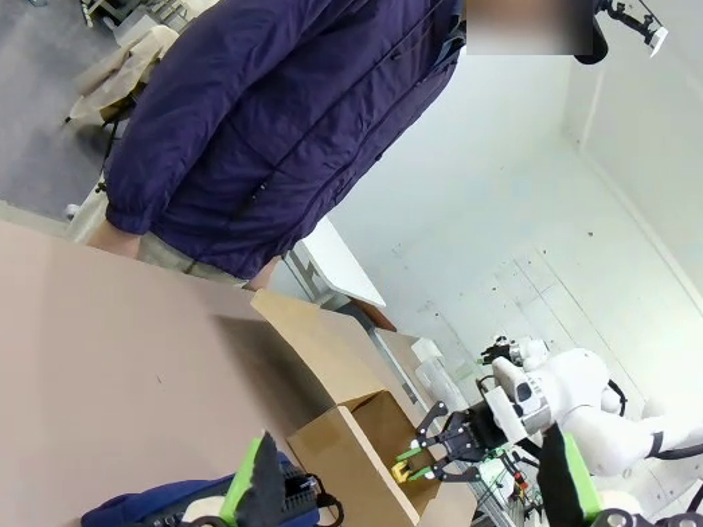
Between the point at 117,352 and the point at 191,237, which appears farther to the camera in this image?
the point at 191,237

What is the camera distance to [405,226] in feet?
11.79

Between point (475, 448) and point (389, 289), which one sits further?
point (389, 289)

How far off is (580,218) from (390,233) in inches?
56.02

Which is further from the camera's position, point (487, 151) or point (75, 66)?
point (487, 151)

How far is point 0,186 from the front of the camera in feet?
4.58

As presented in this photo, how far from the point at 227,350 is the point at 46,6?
3.33m

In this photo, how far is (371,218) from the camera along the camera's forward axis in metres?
3.19

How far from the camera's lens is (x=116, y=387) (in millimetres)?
401

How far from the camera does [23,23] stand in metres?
2.15

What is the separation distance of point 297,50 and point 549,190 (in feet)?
10.68

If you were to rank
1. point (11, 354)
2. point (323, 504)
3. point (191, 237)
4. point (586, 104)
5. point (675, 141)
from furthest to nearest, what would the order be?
point (586, 104), point (675, 141), point (191, 237), point (323, 504), point (11, 354)

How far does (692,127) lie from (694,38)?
1.900 ft

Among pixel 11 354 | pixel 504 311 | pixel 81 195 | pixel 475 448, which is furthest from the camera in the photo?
pixel 504 311

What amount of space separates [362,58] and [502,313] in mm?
3068

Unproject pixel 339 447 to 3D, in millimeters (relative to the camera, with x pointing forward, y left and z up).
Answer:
(569, 17, -224)

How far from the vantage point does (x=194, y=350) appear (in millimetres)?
558

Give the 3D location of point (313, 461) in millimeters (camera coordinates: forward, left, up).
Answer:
(578, 50, -248)

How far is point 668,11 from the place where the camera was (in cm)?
161.6

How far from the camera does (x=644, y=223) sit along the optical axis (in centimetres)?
316.8

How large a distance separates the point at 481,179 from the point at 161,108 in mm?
3275

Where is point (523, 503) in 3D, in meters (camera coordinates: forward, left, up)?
(2.217, -0.889, -1.245)

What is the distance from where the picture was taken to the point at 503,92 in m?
2.68
